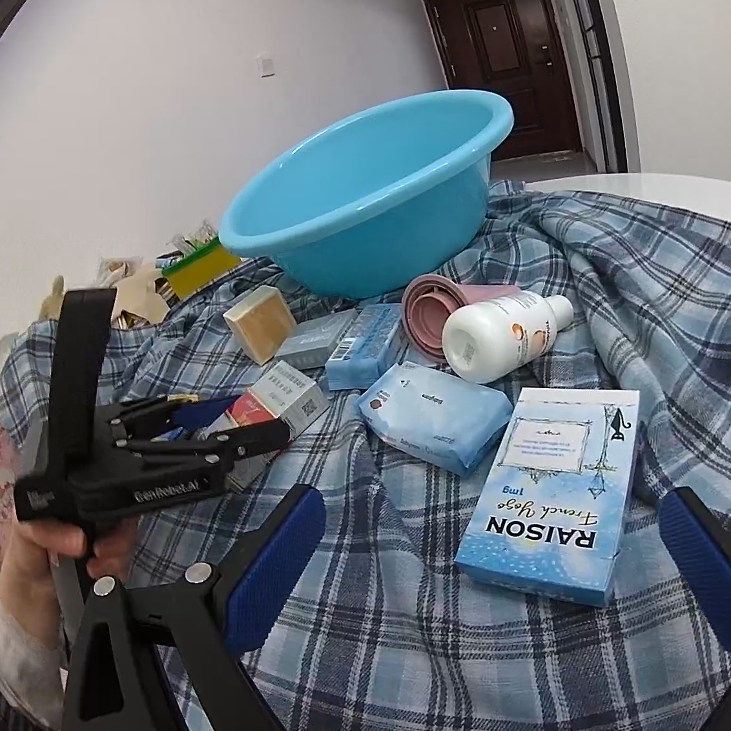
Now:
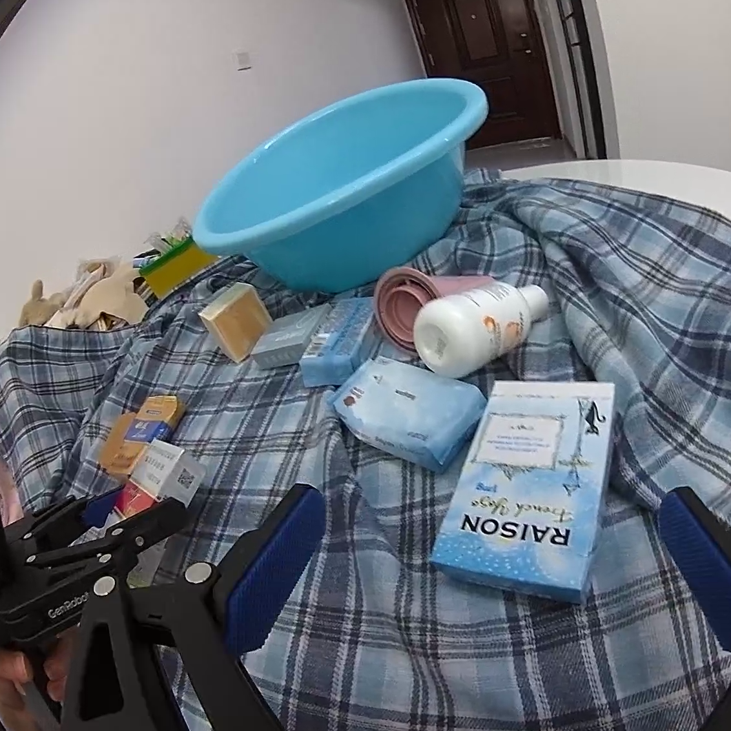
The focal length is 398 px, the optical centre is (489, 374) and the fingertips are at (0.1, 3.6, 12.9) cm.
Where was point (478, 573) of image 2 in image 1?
[502, 574]
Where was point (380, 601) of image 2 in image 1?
[401, 601]
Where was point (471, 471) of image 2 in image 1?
[497, 474]
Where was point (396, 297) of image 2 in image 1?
[423, 303]
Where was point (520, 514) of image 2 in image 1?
[546, 516]
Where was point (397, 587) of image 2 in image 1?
[420, 587]
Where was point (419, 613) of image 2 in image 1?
[441, 613]
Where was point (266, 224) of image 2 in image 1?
[293, 228]
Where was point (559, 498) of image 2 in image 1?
[585, 501]
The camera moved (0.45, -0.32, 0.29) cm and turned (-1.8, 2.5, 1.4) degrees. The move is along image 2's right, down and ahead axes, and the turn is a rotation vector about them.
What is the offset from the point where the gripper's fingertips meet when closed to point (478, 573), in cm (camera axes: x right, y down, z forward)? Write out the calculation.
Same point in image 1: (502, 574)
Lens distortion: large, but it has little effect on this depth
With the camera's turn undone = (502, 574) rotated by (1.8, -2.5, -1.4) degrees = (489, 558)
Disparity in y = 558 − 573 = -15 px
Pixels from centre = 558 − 374 = 184 px
Depth = (focal length × move down − pixels from centre × move ahead) / disparity = (398 × (-0.32) − 184 × 0.29) / (-15) = (-127.36 − 53.36) / (-15) = -180.72 / (-15) = 12.0 cm
Right of the camera ≈ -0.4 cm
Down from the camera ≈ 6.6 cm
Offset = (right, down, depth) − fingertips = (-0.4, 6.6, 12.0) − (0.1, 3.6, 12.9) = (-0.5, 3.0, -0.9) cm
Is that point where the fingertips would close? no
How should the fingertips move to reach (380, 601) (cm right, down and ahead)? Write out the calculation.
Same point in image 1: (401, 601)
Lens distortion: too large to triangulate
Depth ≈ 13.1 cm
Right of the camera ≈ -4.2 cm
Down from the camera ≈ 8.8 cm
Offset = (right, down, depth) − fingertips = (-4.2, 8.8, 13.1) − (0.1, 3.6, 12.9) = (-4.3, 5.2, 0.2) cm
Is that point where the fingertips would close? no
